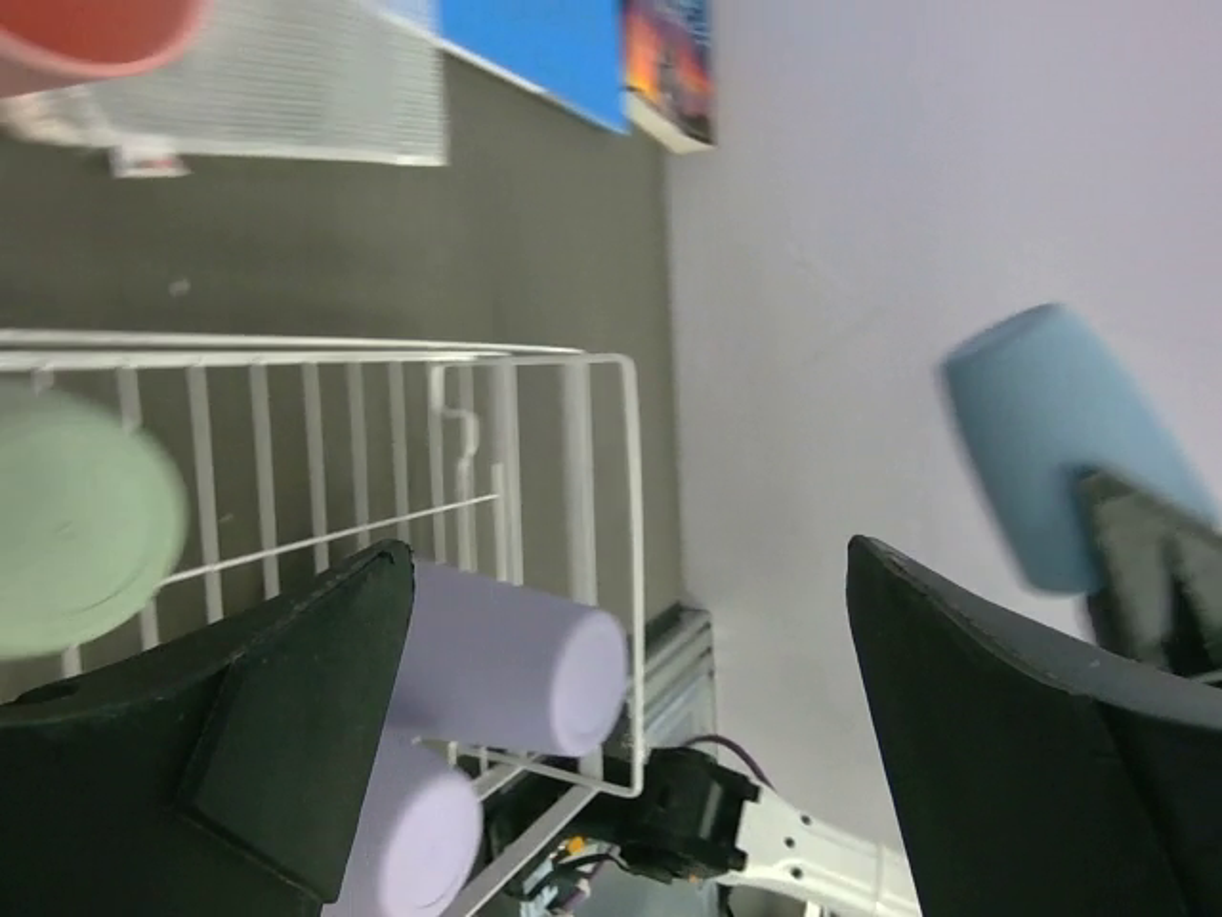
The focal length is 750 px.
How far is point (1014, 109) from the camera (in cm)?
64.8
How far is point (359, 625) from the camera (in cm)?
12.2
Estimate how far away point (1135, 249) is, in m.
0.619
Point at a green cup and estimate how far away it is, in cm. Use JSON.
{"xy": [77, 520], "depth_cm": 16.1}
